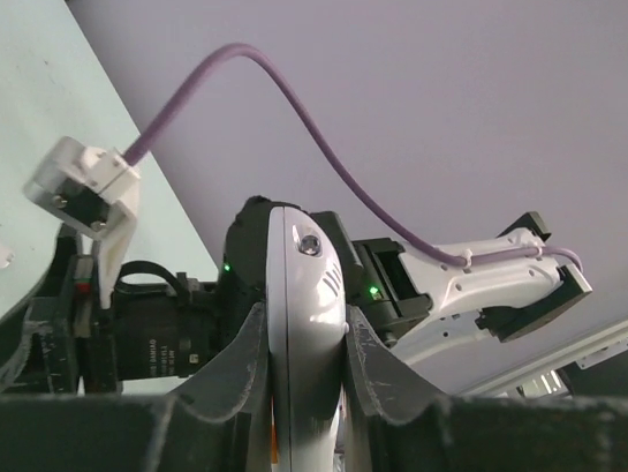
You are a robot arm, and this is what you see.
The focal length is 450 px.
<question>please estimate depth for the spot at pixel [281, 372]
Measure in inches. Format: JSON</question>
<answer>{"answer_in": 4.1}</answer>
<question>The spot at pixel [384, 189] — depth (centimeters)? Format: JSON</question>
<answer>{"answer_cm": 81.3}</answer>
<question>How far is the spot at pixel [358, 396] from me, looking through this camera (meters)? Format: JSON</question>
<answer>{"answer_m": 0.078}</answer>
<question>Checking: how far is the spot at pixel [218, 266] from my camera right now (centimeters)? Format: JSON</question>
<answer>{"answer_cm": 86.4}</answer>
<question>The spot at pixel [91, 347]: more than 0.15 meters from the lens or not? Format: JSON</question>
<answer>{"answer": true}</answer>
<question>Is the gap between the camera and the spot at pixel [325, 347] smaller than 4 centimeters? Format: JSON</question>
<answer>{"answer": false}</answer>
